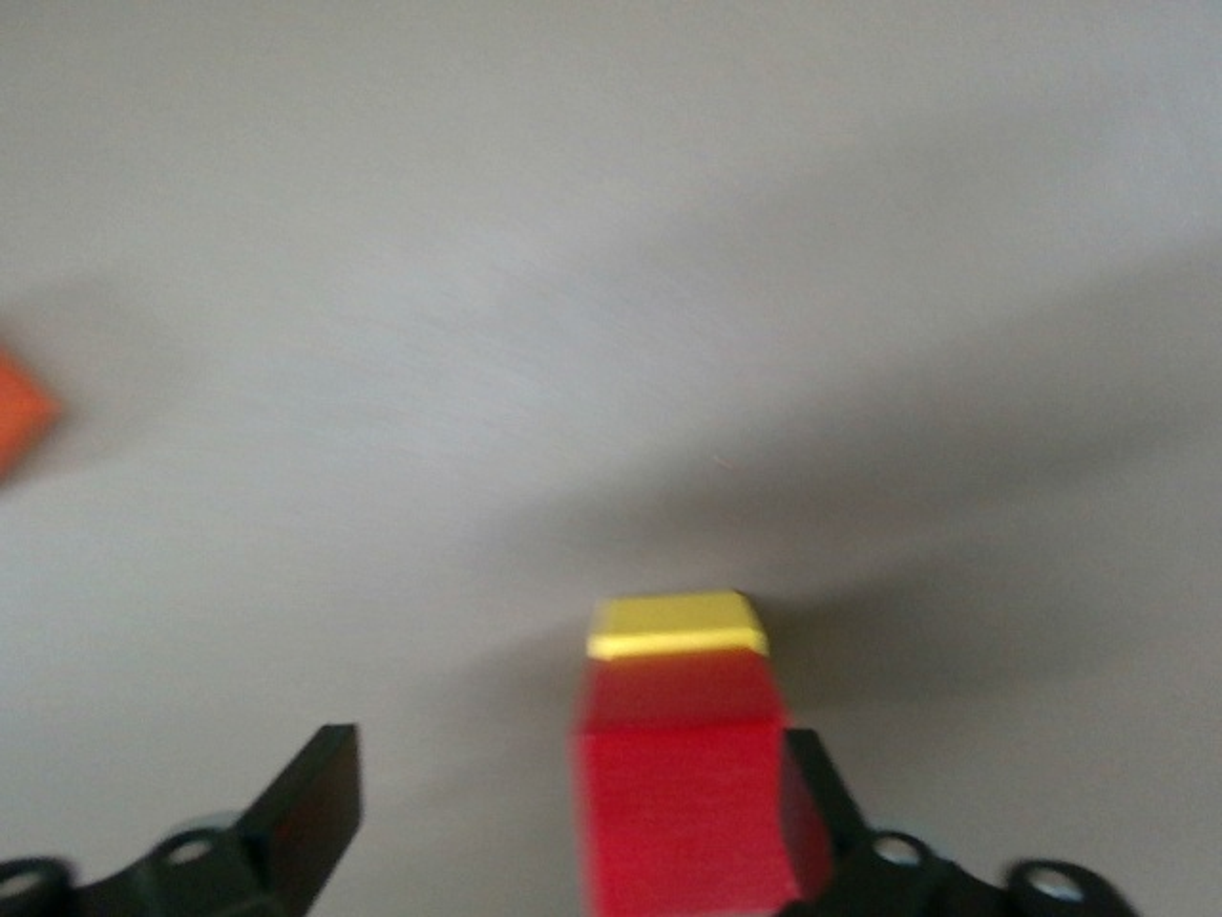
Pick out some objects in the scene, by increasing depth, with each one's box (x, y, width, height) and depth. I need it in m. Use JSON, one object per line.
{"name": "red block", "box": [577, 650, 221, 267], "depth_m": 0.178}
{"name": "yellow block", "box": [586, 592, 182, 67], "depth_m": 0.238}
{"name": "orange block", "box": [0, 352, 59, 124], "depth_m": 0.254}

